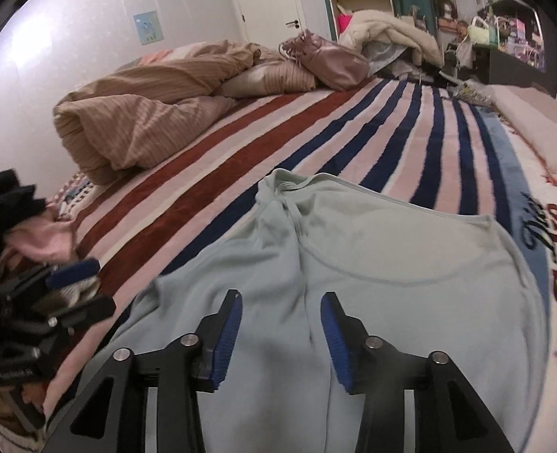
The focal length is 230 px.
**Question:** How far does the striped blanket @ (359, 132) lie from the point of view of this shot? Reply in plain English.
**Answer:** The depth is 16.9 inches.

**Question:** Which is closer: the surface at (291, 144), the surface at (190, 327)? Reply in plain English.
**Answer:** The surface at (190, 327) is nearer.

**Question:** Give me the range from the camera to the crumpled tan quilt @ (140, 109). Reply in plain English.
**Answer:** Approximately 16.6 inches.

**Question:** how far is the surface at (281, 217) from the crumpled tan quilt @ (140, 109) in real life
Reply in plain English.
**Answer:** roughly 17.9 inches

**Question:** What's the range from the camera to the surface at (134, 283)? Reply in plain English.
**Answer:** It's roughly 9.5 inches from the lens.

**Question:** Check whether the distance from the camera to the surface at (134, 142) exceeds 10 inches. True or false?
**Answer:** true

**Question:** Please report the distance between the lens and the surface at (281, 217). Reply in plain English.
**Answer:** 9.4 inches or so.

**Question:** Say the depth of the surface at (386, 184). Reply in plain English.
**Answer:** I'd say 11.8 inches.

